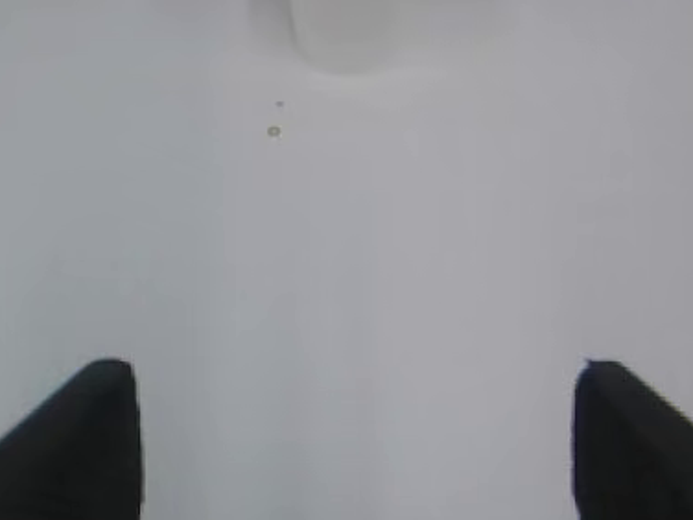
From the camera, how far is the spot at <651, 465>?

9.5cm

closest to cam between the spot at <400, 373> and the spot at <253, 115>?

the spot at <400, 373>

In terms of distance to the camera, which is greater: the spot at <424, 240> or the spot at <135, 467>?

the spot at <424, 240>

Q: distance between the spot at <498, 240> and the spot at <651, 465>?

33.9cm

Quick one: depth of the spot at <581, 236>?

43.2cm

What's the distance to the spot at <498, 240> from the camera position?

43.0cm

